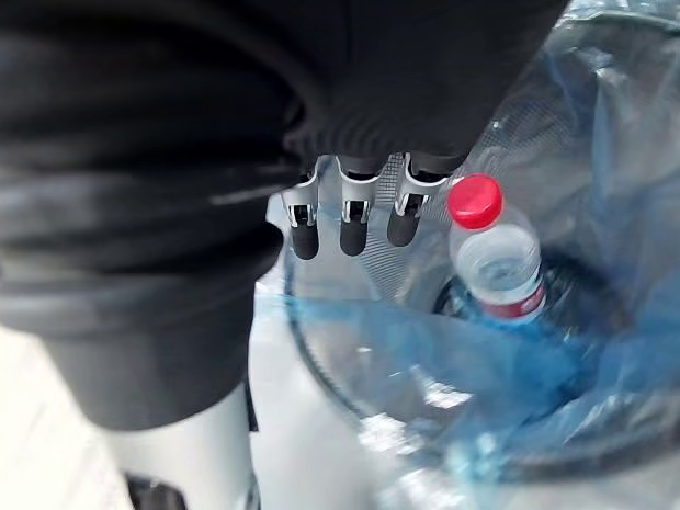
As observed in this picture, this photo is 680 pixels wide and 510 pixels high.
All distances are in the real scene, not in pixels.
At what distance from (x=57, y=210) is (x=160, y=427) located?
0.047m

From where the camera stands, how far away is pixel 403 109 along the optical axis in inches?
2.62

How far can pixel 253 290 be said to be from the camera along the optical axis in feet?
0.222

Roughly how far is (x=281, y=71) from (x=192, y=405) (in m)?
0.065

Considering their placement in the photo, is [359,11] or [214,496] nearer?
[359,11]

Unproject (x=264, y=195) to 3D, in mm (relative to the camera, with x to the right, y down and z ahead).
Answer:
(-14, -11, 61)

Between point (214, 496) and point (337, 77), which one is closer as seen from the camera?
point (337, 77)

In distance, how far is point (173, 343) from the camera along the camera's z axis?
5.9cm

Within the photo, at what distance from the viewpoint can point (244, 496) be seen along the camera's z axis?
87mm

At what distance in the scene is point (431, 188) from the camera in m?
0.147

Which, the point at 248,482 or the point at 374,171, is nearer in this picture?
the point at 248,482

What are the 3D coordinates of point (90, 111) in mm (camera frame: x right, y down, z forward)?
(-30, -17, 39)

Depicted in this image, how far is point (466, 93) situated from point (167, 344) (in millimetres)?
75

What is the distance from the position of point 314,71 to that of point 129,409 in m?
0.070

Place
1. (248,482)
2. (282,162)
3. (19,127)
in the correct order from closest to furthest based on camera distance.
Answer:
(19,127) < (282,162) < (248,482)

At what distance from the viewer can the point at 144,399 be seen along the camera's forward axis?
0.205 feet

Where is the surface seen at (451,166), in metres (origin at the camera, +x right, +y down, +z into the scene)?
(0.036, -0.029, 0.110)

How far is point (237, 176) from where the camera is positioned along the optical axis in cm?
5.3

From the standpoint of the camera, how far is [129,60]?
0.038 metres

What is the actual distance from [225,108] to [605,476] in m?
0.208

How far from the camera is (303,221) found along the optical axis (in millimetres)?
173

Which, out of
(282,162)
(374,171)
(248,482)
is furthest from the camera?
(374,171)
